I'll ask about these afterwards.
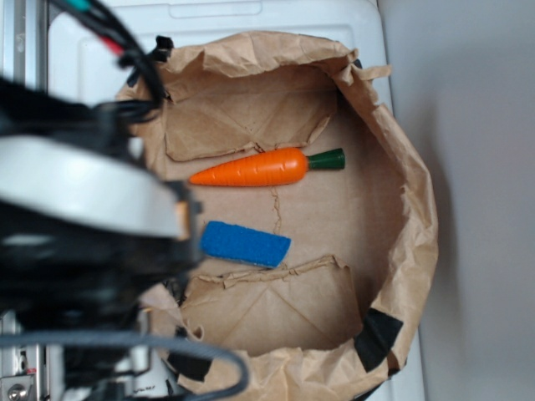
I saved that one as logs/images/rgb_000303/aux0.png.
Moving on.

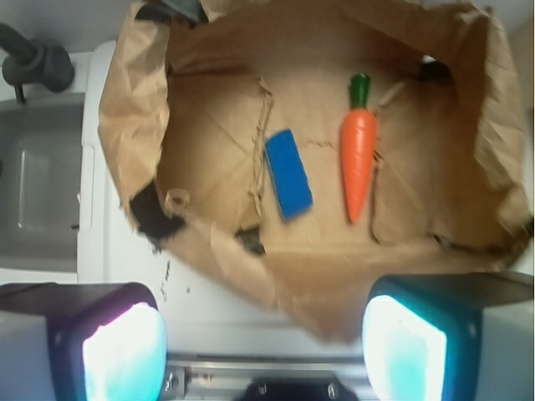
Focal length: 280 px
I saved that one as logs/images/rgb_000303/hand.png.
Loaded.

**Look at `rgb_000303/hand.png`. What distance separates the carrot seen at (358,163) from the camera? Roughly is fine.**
23 centimetres.

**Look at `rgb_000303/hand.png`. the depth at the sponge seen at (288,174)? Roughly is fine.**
23 centimetres.

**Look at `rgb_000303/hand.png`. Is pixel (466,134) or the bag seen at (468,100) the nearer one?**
The bag seen at (468,100).

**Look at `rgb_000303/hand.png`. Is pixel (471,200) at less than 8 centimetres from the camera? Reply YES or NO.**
NO.

